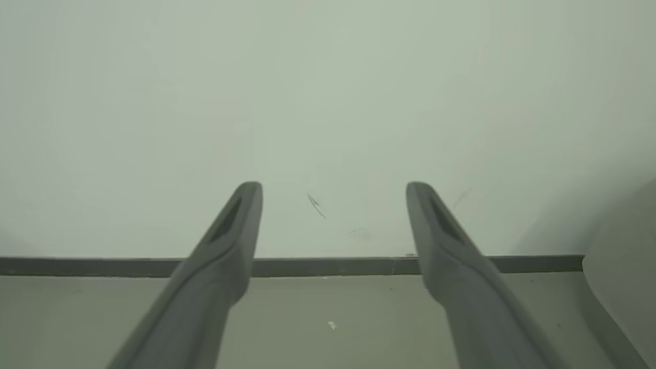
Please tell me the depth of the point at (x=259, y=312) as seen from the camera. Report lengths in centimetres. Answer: ~66.0cm
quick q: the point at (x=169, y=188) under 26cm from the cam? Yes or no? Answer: no
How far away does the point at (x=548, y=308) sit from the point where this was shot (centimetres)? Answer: ~67.2cm
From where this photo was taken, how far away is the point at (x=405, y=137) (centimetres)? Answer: ~55.6cm
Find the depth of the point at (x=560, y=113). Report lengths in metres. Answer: ~0.533m
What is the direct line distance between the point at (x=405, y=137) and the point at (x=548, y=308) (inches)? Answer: ~16.7in
